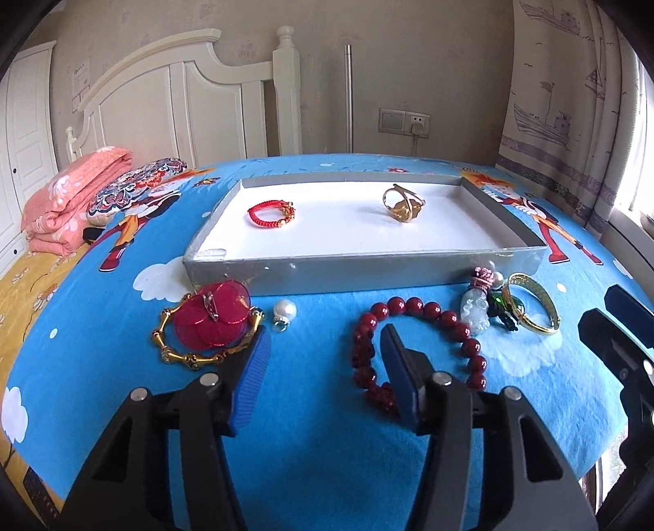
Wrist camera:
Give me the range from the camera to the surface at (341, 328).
14.6 cm
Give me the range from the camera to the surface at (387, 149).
78.1 cm
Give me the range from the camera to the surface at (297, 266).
15.1 cm
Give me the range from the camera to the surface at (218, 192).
33.1 cm
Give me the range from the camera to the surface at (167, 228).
25.7 cm
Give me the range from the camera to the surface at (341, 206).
26.8 cm
